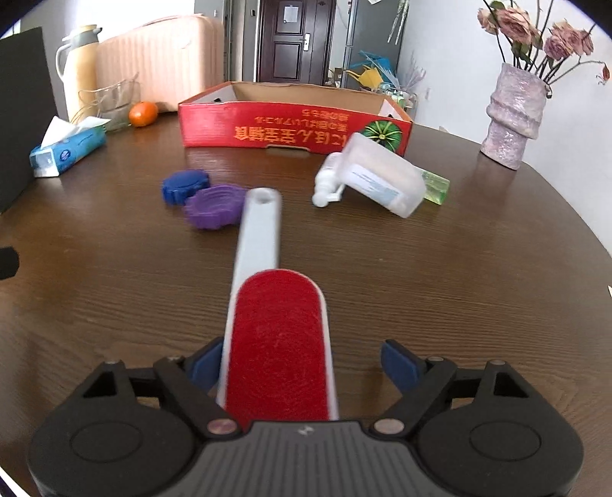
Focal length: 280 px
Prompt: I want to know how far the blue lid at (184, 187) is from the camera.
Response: 0.257m or so.

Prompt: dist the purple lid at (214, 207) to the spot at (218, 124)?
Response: I get 0.194m.

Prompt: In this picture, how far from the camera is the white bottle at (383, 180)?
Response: Around 0.244m.

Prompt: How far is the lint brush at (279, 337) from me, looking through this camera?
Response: The camera is 0.125m from the lint brush at (279, 337).

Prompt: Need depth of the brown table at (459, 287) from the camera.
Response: Roughly 0.216m from the viewpoint.

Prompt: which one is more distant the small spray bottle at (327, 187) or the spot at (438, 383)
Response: The small spray bottle at (327, 187), I'd say.

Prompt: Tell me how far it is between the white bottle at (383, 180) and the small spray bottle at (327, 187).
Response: roughly 0.054m

